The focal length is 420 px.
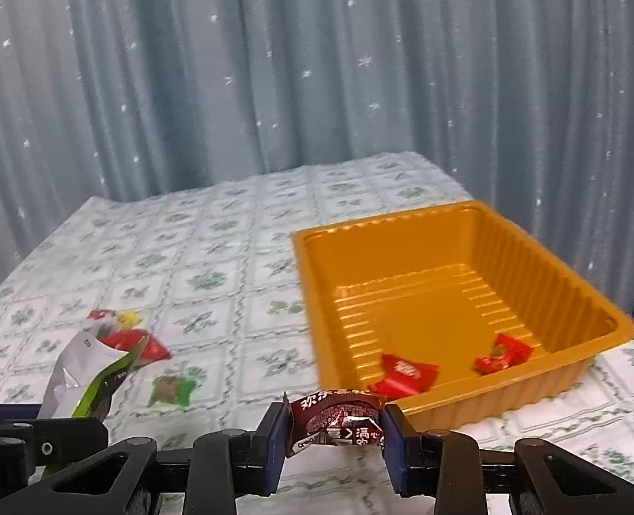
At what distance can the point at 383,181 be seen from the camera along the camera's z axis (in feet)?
2.446

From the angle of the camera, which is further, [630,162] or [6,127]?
[630,162]

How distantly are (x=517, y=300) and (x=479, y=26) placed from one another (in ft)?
2.600

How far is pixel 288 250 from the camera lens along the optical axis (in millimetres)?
553

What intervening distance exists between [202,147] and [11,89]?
0.526 m

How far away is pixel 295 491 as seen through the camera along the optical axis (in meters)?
0.244

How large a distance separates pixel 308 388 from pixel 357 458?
82 millimetres

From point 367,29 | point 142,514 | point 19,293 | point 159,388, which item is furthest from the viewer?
point 367,29

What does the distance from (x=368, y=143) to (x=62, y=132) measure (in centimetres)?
71.6

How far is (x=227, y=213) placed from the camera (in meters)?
0.721

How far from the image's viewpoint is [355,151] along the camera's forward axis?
37.46 inches

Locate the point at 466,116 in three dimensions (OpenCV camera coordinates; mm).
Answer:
(357, -350, 969)

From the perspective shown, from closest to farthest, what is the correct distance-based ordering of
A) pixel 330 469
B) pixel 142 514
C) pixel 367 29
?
pixel 142 514 → pixel 330 469 → pixel 367 29

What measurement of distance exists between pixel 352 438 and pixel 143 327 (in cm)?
38.2

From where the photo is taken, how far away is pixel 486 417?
10.39 inches

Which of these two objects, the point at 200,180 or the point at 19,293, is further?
the point at 200,180

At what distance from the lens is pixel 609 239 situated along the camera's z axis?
1.110 meters

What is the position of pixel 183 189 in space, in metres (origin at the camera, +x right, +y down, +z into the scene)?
(-0.320, -0.168, 0.996)

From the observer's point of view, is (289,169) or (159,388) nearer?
(159,388)

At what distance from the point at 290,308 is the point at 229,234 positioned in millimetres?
235

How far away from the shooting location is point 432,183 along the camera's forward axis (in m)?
0.694

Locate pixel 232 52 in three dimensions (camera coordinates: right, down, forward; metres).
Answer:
(-0.175, -0.427, 0.810)

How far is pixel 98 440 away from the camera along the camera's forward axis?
0.134 meters
